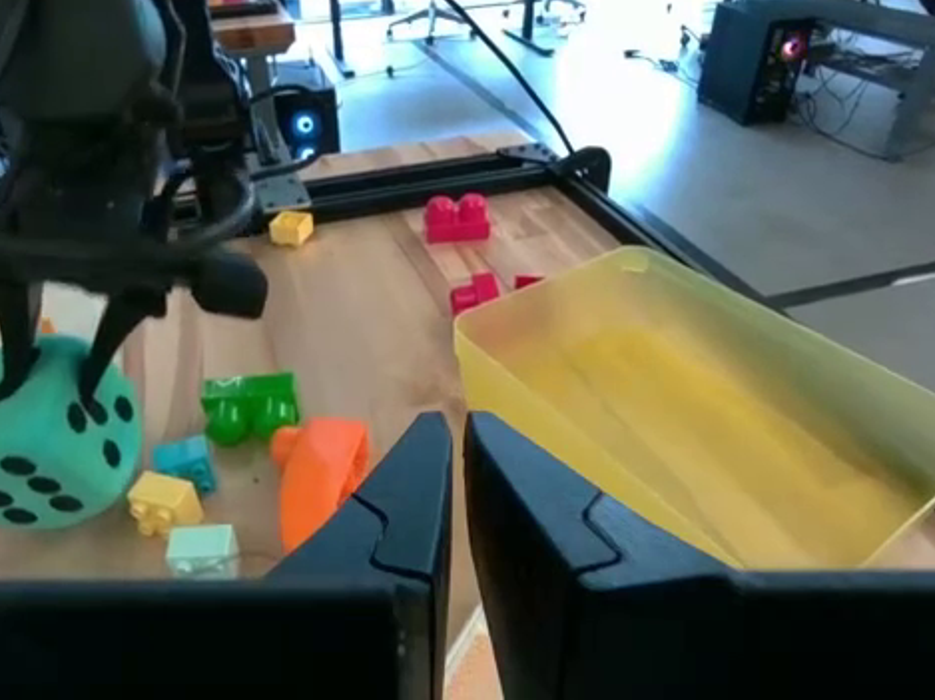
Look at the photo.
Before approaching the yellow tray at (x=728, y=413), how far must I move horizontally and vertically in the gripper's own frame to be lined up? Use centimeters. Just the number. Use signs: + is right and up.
21.1, -15.0
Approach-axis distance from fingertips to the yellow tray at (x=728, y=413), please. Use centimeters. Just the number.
30.3
